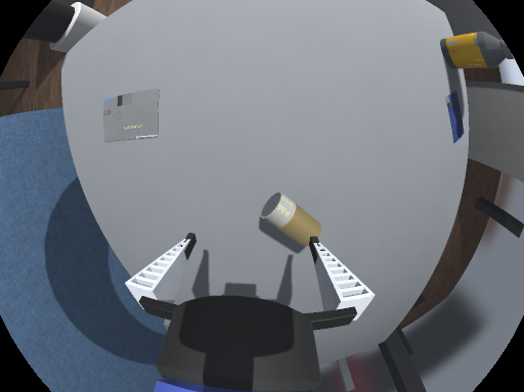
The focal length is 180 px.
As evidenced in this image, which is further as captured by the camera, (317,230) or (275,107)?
(317,230)

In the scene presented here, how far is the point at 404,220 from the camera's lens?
0.734ft

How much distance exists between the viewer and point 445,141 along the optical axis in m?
0.17

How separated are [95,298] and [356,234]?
609 mm

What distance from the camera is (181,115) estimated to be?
15.7cm

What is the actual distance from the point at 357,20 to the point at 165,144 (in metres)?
0.27

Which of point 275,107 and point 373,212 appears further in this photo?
point 373,212

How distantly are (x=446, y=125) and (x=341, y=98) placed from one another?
0.711 ft

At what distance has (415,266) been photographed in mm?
282

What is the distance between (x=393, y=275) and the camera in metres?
0.28

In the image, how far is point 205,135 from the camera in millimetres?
167

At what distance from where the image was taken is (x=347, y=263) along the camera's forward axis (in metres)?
0.25

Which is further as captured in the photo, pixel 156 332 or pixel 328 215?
pixel 156 332

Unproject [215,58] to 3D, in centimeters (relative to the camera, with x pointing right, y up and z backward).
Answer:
(-4.6, 13.6, -13.6)

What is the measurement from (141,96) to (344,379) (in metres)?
2.74

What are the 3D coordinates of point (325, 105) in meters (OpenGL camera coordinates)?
(0.066, 0.094, -0.160)

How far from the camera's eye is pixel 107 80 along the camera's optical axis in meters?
0.13
